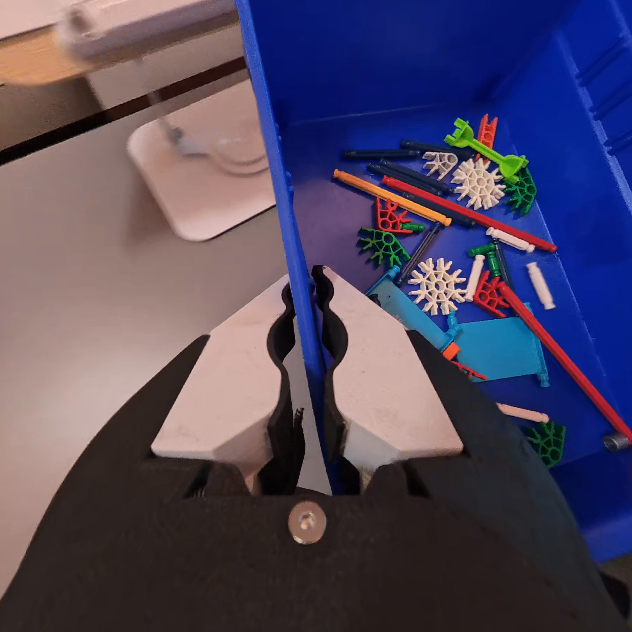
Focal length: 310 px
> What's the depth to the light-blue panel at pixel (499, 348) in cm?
20.3 centimeters
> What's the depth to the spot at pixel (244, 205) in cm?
33.0 centimeters
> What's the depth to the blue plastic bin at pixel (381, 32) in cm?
16.6 centimeters
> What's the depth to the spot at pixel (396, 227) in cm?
20.9 centimeters
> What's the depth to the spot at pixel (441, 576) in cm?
4.6 centimeters
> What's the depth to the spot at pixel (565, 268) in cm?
21.8 centimeters
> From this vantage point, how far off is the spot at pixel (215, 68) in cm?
38.0 centimeters
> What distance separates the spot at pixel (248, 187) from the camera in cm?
33.6 centimeters
